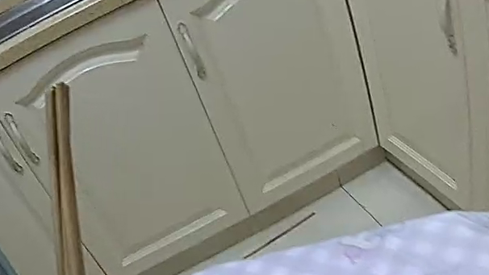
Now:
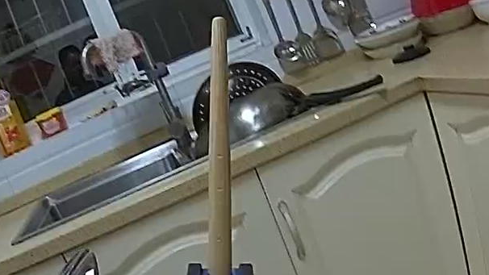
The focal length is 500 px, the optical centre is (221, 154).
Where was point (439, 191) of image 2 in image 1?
[338, 19]
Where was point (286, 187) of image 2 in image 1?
[185, 9]
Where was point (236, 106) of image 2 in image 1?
out of view
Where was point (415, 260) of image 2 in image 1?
[315, 82]
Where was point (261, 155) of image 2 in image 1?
out of view
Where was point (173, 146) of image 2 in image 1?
out of view
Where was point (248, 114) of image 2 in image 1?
out of view
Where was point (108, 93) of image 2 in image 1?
out of view
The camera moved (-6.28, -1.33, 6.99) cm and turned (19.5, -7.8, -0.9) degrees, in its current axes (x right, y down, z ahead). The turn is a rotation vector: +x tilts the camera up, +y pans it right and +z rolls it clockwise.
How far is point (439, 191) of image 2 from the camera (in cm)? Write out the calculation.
Match in image 1: (338, 19)
Lens distortion: too large to triangulate
Estimated depth: about 111.0 cm
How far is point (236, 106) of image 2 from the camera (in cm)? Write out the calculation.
Match in image 1: out of view, so can't triangulate
Estimated depth: about 120.1 cm
